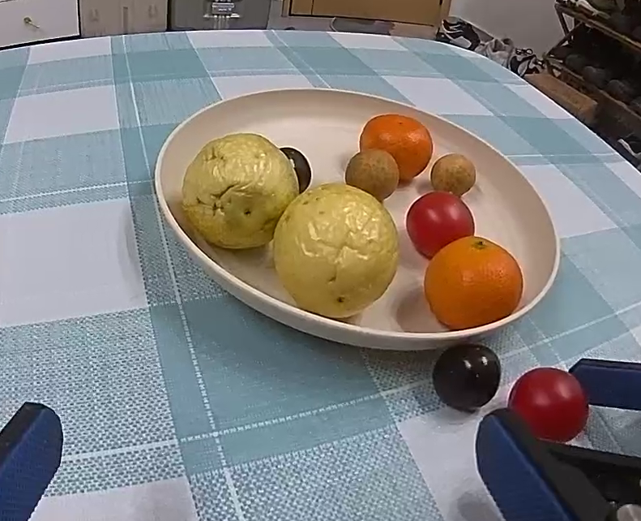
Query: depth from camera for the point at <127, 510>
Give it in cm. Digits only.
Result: 14.3
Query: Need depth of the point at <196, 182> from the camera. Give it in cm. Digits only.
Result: 20.9
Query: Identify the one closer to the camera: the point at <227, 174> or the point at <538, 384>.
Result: point at <538, 384>
